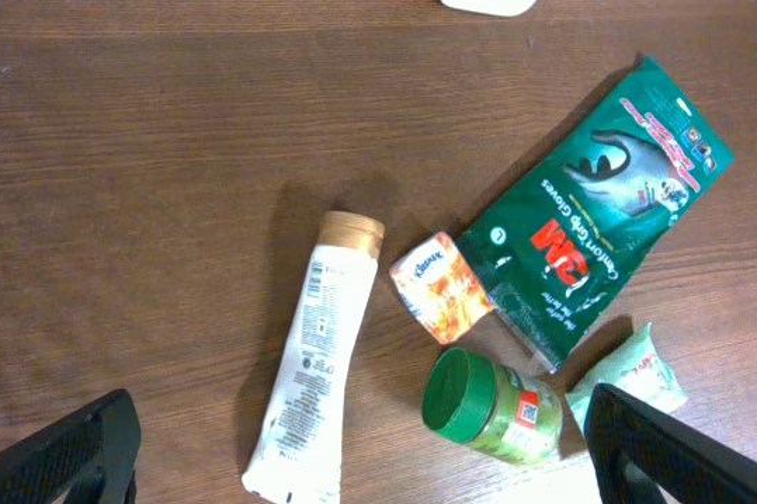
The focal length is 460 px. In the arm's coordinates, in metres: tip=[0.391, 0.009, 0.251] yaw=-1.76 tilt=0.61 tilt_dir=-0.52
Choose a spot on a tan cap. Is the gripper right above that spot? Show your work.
Tan cap: at (350, 230)
Spot straight below the gripper: (285, 338)
Offset right in the image ≈ 0.040 m
Offset up in the image ≈ 0.077 m
Image right, in the arm's axes = (cos(yaw), sin(yaw)) = (cos(-1.76), sin(-1.76)) = (-0.188, -0.982)
Image up, in the arm's axes = (-sin(yaw), cos(yaw)) = (0.982, -0.188)
Move = offset right × image right + offset up × image up = 0.040 × (-0.188, -0.982) + 0.077 × (0.982, -0.188) = (0.068, -0.054) m
Goal = tip + move = (0.391, 0.009) + (0.068, -0.054) = (0.459, -0.045) m
Length of the move = √(0.068² + (-0.054)²) = 0.087 m
Lined up (within 0.02 m)? 0.087 ≥ 0.02, so no
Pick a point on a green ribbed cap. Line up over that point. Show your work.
Green ribbed cap: at (458, 398)
Spot straight below the gripper: (285, 338)
Offset right in the image ≈ 0.117 m
Offset up in the image ≈ -0.039 m
Image right, in the arm's axes = (cos(yaw), sin(yaw)) = (cos(-1.76), sin(-1.76)) = (-0.188, -0.982)
Image up, in the arm's axes = (-sin(yaw), cos(yaw)) = (0.982, -0.188)
Move = offset right × image right + offset up × image up = 0.117 × (-0.188, -0.982) + (-0.039) × (0.982, -0.188) = (-0.060, -0.108) m
Goal = tip + move = (0.391, 0.009) + (-0.060, -0.108) = (0.331, -0.099) m
Length of the move = √((-0.060)² + (-0.108)²) = 0.124 m
Lined up before the move (within 0.02 m)? 0.124 ≥ 0.02, so no
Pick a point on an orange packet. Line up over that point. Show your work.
Orange packet: at (437, 281)
Spot straight below the gripper: (285, 338)
Offset right in the image ≈ 0.113 m
Offset up in the image ≈ 0.044 m
Image right, in the arm's axes = (cos(yaw), sin(yaw)) = (cos(-1.76), sin(-1.76)) = (-0.188, -0.982)
Image up, in the arm's axes = (-sin(yaw), cos(yaw)) = (0.982, -0.188)
Move = offset right × image right + offset up × image up = 0.113 × (-0.188, -0.982) + 0.044 × (0.982, -0.188) = (0.022, -0.119) m
Goal = tip + move = (0.391, 0.009) + (0.022, -0.119) = (0.413, -0.110) m
Length of the move = √(0.022² + (-0.119)²) = 0.121 m
Lined up before the move (within 0.02 m)? 0.121 ≥ 0.02, so no
